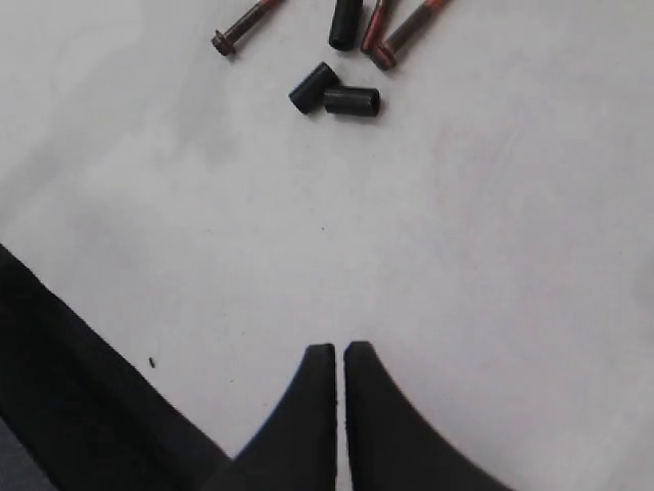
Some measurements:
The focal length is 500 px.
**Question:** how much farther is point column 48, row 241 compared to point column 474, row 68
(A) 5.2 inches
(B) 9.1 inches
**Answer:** (A)

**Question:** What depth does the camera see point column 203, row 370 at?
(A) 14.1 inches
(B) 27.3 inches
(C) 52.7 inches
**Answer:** (A)

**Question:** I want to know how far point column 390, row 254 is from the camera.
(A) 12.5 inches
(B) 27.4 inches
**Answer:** (A)

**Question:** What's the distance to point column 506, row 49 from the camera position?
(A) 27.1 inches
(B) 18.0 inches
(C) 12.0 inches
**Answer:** (C)

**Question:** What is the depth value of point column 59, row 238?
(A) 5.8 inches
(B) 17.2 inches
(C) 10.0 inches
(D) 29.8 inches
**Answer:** (B)

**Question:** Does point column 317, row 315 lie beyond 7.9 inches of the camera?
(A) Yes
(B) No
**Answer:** (A)

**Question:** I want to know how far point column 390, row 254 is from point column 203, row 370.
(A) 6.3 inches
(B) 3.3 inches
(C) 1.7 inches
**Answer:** (A)

